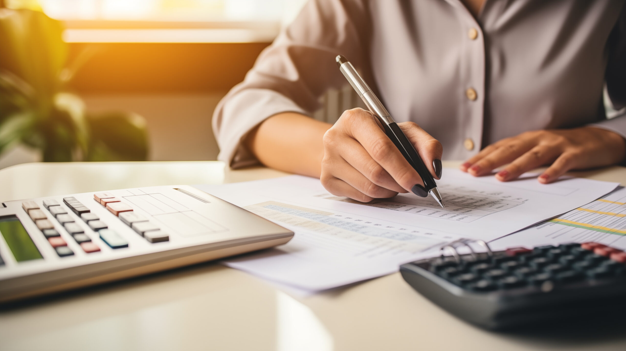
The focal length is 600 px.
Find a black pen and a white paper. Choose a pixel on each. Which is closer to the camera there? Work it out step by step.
Black pen: pixel (391, 130), depth ~ 44.9 cm
White paper: pixel (389, 222), depth ~ 40.6 cm
Compare the depths: 40.6 < 44.9
Answer: white paper
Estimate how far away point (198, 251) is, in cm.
32.9
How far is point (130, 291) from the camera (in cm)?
31.3
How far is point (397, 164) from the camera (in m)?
0.421
